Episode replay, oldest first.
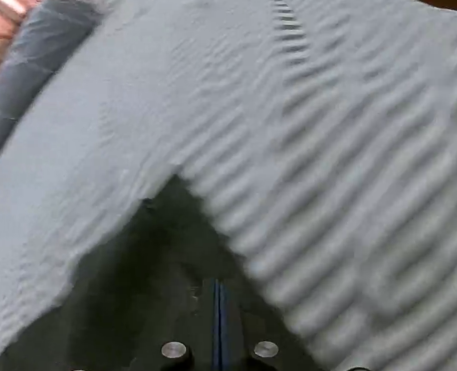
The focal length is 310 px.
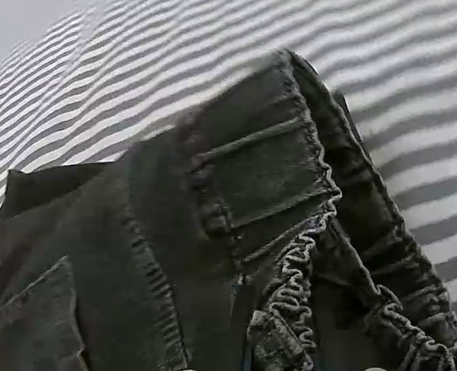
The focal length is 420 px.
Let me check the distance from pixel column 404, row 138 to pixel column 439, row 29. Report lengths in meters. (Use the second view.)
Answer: 0.079
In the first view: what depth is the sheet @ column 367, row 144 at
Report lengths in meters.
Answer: 0.149
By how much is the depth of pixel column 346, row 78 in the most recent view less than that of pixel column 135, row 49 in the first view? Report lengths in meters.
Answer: 0.215
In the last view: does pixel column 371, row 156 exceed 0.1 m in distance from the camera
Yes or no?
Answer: yes
